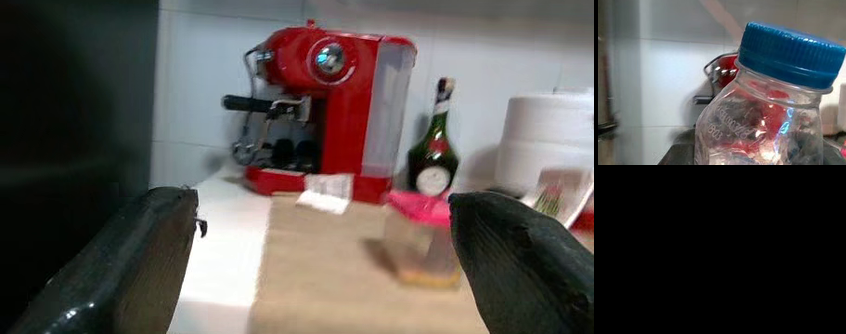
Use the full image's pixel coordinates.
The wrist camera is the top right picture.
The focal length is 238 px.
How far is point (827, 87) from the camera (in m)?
0.07
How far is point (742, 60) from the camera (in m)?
0.07
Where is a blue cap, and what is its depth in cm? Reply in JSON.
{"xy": [790, 53], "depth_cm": 6.1}
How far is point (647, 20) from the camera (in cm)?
73.6
